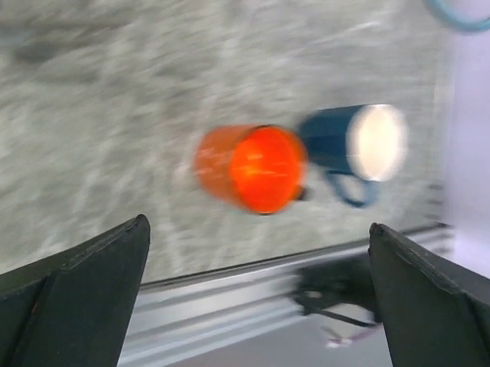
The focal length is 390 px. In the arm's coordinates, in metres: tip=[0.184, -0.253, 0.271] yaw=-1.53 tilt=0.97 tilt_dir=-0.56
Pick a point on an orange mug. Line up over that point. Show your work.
Orange mug: pixel (249, 166)
Spot straight below the gripper: (89, 172)
Offset right in the image ≈ 0.162 m
Offset up in the image ≈ -0.001 m
Image right, in the arm's axes = (cos(yaw), sin(yaw)) = (cos(-1.53), sin(-1.53)) = (0.041, -0.999)
Image up, in the arm's axes = (-sin(yaw), cos(yaw)) = (0.999, 0.041)
Move = offset right × image right + offset up × image up = 0.162 × (0.041, -0.999) + (-0.001) × (0.999, 0.041) = (0.006, -0.162) m
Target = tip + move = (0.184, -0.253) + (0.006, -0.162) = (0.190, -0.415) m
Distance to move = √(0.006² + (-0.162)²) = 0.162 m
Lined up before moving (within 0.02 m)? 0.162 ≥ 0.02, so no
